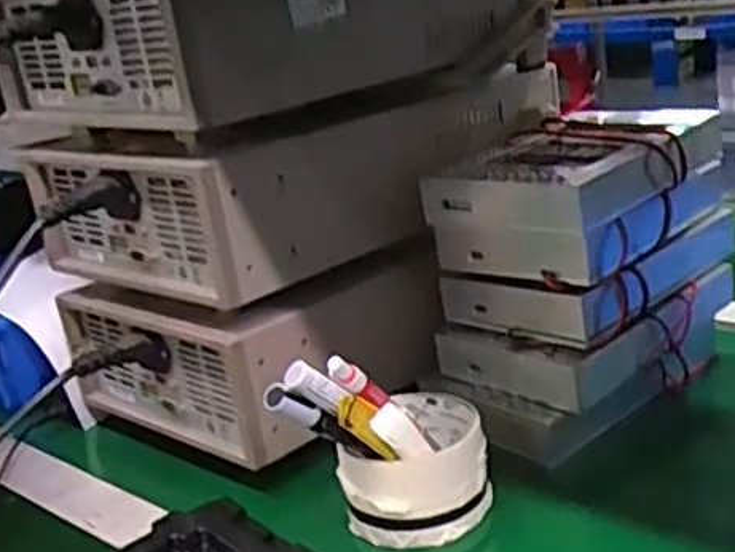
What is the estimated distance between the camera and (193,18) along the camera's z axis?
0.53 m

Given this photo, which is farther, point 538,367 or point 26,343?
point 26,343

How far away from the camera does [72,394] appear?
71.9cm

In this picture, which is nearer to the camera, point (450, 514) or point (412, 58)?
point (450, 514)

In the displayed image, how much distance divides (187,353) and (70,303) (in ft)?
0.41

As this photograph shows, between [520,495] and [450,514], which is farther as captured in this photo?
[520,495]

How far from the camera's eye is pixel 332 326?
0.68 meters

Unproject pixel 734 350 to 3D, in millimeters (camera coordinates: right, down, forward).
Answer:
(272, 55, 703)

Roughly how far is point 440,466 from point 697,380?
0.27m

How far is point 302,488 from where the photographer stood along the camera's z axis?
0.63 metres

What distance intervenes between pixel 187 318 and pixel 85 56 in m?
0.17

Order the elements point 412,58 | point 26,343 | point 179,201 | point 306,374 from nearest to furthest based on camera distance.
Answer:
point 306,374
point 179,201
point 412,58
point 26,343

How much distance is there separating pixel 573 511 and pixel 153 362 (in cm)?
28.8

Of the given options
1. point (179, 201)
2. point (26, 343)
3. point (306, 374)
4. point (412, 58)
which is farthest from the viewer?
point (26, 343)

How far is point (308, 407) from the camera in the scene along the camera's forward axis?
1.666ft

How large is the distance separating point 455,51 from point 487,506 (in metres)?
0.32

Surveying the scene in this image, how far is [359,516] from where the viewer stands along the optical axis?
542mm

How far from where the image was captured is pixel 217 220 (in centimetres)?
56.3

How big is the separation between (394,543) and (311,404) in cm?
9.7

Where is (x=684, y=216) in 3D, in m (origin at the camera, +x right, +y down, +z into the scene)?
(0.211, -0.040, 0.635)

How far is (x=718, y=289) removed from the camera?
0.68 m

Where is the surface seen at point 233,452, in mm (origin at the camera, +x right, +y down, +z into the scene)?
(-84, 111, 625)

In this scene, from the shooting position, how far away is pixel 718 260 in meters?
0.68
